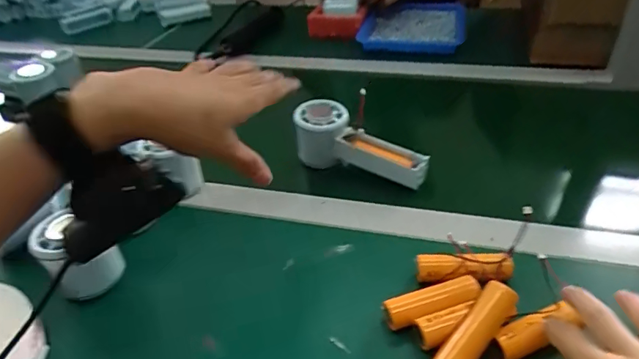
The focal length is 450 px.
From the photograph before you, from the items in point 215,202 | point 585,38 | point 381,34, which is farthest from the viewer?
point 381,34

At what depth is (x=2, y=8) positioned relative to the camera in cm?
105.0

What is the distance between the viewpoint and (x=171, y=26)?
0.955 meters

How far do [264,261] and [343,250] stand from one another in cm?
7.2

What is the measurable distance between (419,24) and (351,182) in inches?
17.76

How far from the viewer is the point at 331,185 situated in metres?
0.530

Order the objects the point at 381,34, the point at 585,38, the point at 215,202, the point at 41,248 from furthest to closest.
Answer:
the point at 381,34
the point at 585,38
the point at 215,202
the point at 41,248

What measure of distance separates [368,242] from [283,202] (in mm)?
101

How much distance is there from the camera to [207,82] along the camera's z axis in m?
0.297

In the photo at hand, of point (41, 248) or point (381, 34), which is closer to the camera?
point (41, 248)

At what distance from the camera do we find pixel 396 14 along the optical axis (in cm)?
84.4

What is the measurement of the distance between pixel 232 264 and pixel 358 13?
1.797ft

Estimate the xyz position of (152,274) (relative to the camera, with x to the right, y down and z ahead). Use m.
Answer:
(-0.149, 0.084, 0.400)

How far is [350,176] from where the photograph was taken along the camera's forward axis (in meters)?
0.516

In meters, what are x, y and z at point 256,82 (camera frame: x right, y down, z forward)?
(-0.047, -0.072, 0.333)

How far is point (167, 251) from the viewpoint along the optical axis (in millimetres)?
413

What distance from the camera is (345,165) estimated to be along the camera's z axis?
1.684 ft

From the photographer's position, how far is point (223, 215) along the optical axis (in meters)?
0.447

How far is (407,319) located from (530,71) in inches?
19.22

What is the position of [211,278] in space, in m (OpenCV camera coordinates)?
(-0.096, 0.088, 0.401)

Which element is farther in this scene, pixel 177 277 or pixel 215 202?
pixel 215 202

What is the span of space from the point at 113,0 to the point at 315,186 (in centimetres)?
67.8

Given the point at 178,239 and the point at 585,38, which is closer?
the point at 178,239
